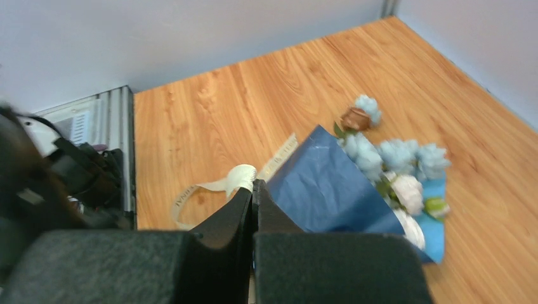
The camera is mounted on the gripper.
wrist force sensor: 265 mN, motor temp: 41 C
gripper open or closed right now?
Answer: Looks closed, or nearly so
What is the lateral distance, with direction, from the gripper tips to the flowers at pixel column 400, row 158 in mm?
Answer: Right: 206 millimetres
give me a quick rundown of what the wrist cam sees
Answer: A bouquet wrapped in blue lies on a wood-grain table, with pale blue, white and brown blooms at one end. A loose cream ribbon-like strip is next to it, and the black gripper is in the foreground. There's a pale wall or panel behind and a metal-framed edge with dark gear off to the left.
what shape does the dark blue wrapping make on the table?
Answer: Roughly a triangle or cone
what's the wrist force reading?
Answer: 265 mN
